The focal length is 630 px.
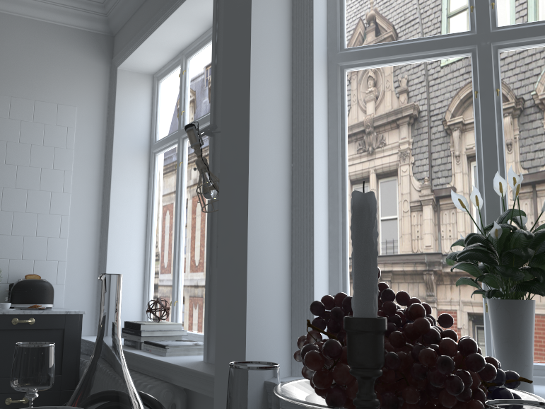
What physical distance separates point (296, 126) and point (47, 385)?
1711mm

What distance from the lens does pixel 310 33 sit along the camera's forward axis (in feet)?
9.06

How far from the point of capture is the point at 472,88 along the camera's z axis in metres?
2.74

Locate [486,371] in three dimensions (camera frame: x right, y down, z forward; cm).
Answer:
(26, 20, 77)

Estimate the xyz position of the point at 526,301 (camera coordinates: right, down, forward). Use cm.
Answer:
(89, 34, 224)

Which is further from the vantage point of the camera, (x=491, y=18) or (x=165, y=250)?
(x=165, y=250)

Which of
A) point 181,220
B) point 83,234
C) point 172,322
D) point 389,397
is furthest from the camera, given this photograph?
point 83,234

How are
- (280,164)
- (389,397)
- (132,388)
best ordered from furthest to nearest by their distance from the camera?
(280,164) > (132,388) > (389,397)

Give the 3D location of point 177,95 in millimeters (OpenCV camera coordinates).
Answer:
(-700, -802, 4581)

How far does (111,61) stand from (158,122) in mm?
616

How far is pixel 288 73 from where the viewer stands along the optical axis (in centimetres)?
272

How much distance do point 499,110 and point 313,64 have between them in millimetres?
808

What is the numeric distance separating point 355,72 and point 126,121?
2.40 m

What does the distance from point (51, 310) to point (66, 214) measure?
853 mm

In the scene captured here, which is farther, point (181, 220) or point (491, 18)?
point (181, 220)

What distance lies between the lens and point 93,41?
4.82 m

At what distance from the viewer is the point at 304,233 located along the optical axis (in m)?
2.64

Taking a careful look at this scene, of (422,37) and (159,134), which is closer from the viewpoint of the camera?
(422,37)

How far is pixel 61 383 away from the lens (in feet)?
12.6

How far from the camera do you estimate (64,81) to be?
4670mm

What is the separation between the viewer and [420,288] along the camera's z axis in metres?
2.71

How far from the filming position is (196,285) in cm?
401

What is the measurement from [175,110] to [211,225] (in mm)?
1765
